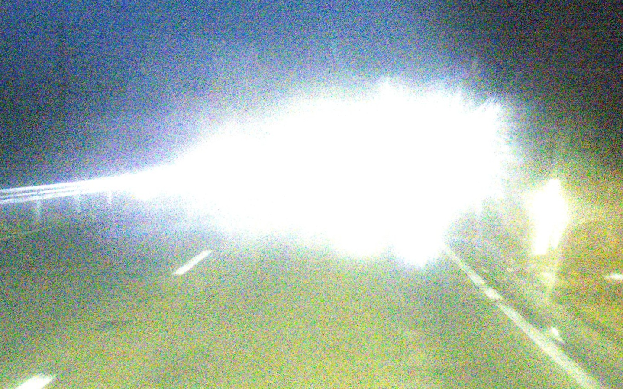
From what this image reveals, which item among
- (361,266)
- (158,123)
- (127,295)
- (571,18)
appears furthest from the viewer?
(158,123)

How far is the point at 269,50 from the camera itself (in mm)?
62532

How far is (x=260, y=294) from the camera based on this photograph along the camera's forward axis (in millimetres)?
14767

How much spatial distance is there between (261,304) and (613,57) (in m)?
12.5

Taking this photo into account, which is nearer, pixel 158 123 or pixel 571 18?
pixel 571 18

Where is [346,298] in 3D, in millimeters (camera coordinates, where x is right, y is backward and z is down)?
(328, -14134, 984)

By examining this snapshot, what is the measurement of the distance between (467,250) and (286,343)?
404 inches

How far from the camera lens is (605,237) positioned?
60.5 feet

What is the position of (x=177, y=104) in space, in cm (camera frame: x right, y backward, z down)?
(-563, -6241, -375)

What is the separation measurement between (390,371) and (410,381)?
394 mm

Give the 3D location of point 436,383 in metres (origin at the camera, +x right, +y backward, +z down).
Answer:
(0.78, -9.20, 1.17)

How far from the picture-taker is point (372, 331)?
11.8m

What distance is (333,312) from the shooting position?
13.5 m

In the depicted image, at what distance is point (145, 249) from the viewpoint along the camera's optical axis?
20.6 meters

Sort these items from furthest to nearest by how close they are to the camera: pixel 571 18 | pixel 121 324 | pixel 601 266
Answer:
pixel 571 18, pixel 601 266, pixel 121 324

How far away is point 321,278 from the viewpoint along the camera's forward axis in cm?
1696

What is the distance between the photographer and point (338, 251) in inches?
787

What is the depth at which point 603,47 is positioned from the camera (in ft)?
82.2

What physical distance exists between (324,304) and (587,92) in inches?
472

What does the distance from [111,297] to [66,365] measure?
4635 mm

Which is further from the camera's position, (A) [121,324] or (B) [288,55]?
(B) [288,55]

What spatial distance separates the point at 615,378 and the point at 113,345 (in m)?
3.86

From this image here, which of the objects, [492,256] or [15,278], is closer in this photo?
[15,278]
